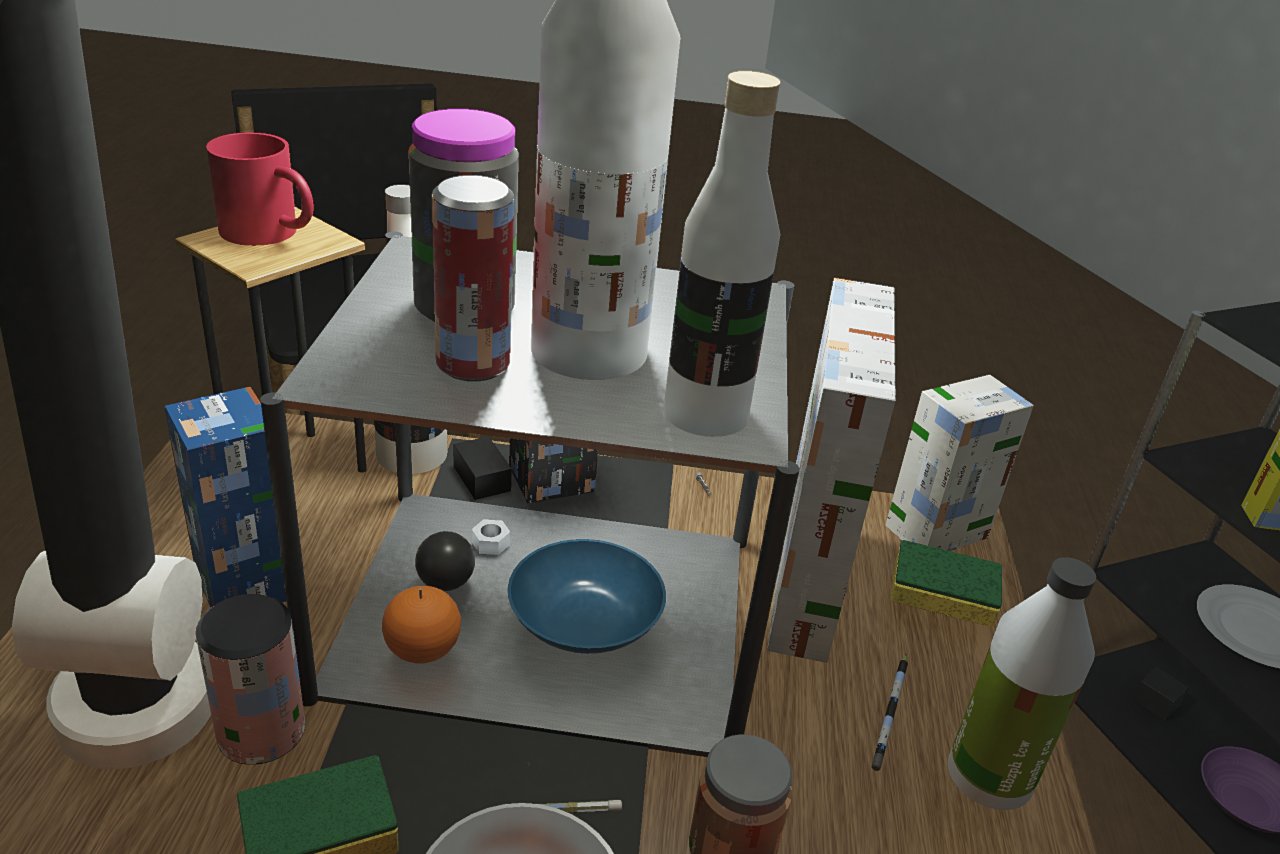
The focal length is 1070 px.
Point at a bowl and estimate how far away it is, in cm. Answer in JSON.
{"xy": [586, 595], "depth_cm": 99.6}
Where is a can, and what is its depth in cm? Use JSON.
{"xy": [473, 276], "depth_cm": 70.7}
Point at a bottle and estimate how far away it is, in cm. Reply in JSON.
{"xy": [1025, 691], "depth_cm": 78.0}
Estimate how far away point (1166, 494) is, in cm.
278.1
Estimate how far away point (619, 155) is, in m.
0.681
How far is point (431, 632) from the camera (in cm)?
88.1
